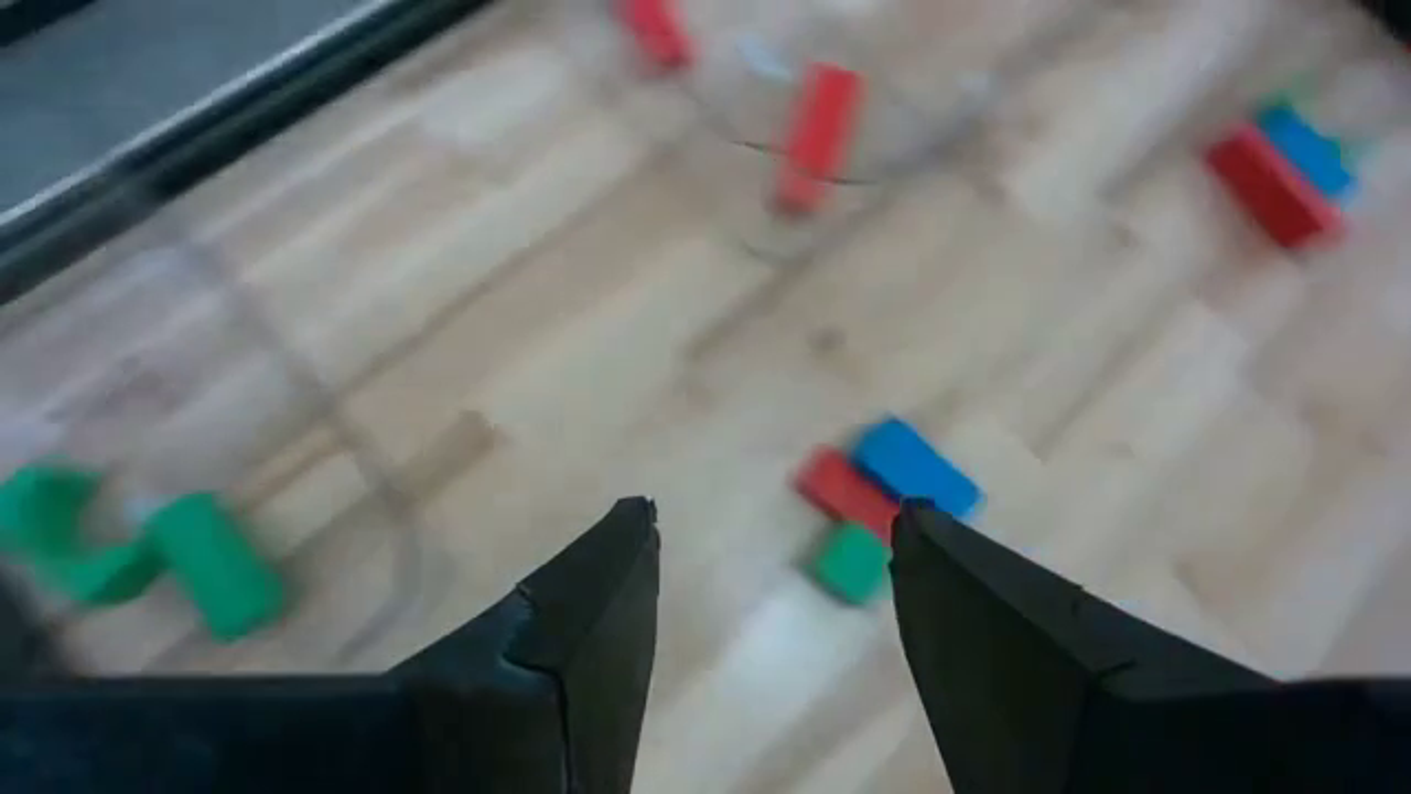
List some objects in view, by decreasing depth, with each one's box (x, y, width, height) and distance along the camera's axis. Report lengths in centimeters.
clear plastic container: [562, 0, 525, 265], 44.0 cm
red block: [1206, 124, 139, 125], 42.7 cm
blue block: [1257, 104, 99, 99], 42.4 cm
red block: [776, 64, 88, 150], 39.6 cm
red block: [796, 448, 104, 95], 35.5 cm
blue block: [851, 417, 132, 101], 34.9 cm
clear plastic container: [0, 168, 426, 505], 34.1 cm
green block: [814, 523, 77, 81], 33.4 cm
green block: [0, 463, 163, 141], 29.7 cm
green block: [143, 494, 141, 146], 29.6 cm

